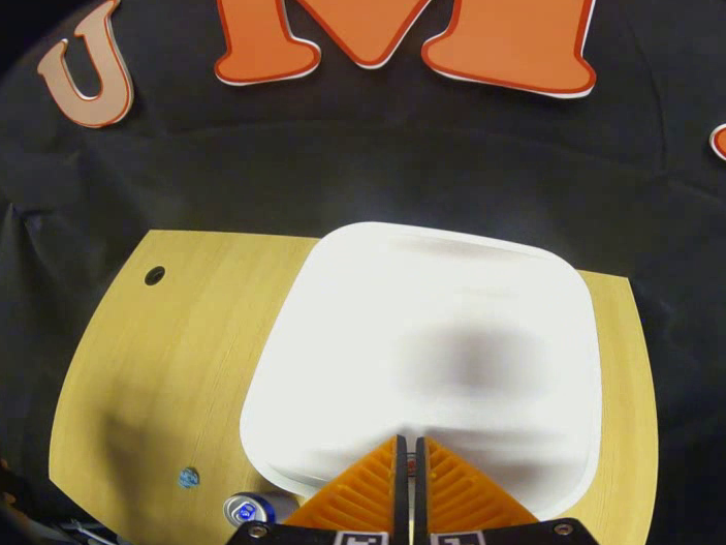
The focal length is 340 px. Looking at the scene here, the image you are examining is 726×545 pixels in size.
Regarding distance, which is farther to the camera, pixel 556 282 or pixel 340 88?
pixel 340 88

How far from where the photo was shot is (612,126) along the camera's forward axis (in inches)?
8.98

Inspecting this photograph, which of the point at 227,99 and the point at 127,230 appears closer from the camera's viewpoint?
the point at 227,99

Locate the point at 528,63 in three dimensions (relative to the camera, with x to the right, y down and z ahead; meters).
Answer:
(0.127, -0.206, 0.200)

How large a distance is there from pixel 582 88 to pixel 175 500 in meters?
0.767

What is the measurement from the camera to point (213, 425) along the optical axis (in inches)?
16.41

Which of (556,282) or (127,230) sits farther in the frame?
(127,230)

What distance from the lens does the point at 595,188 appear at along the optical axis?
0.314 meters

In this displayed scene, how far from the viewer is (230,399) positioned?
445mm

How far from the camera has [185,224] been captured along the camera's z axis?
637 millimetres

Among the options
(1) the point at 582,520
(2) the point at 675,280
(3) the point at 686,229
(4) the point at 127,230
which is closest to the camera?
(1) the point at 582,520

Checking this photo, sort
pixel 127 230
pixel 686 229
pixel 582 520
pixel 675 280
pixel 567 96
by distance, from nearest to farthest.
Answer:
pixel 567 96 → pixel 582 520 → pixel 686 229 → pixel 675 280 → pixel 127 230

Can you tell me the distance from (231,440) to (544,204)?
568mm

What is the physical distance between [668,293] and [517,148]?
0.487 m

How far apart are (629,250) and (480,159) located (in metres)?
0.316

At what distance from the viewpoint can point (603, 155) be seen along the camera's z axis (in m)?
0.265

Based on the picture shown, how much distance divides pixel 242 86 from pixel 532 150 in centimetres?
31.5

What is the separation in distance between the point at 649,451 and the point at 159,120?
896 millimetres

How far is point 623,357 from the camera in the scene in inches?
16.27

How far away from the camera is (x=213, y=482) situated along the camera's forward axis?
356 mm

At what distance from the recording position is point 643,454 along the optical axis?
29.2 centimetres

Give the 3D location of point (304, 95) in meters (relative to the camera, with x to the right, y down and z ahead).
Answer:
(-0.066, -0.204, 0.291)

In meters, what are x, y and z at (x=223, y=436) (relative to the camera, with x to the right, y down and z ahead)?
(-0.217, 0.266, 0.405)
